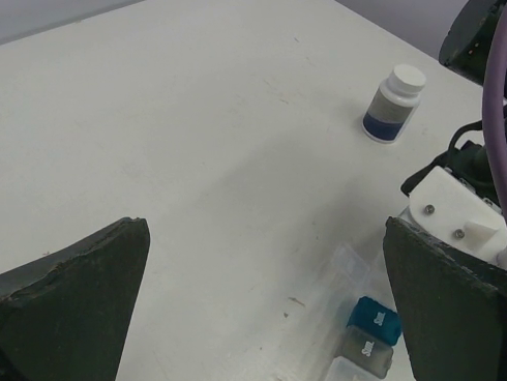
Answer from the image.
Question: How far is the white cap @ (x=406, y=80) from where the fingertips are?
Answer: 35.4 centimeters.

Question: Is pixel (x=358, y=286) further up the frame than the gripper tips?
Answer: No.

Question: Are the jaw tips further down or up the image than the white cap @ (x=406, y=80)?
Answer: Down.

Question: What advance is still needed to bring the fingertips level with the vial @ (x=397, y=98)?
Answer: 27.7 centimeters.

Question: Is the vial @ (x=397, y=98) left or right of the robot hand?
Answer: Right.

